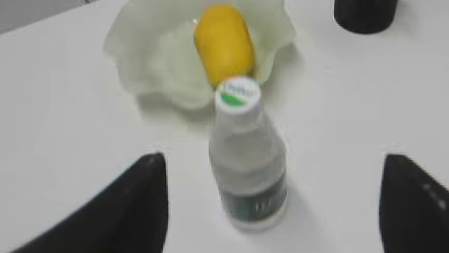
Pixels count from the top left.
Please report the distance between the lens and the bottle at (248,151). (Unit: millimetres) 321 millimetres
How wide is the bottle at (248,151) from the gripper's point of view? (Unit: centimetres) 5.6 centimetres
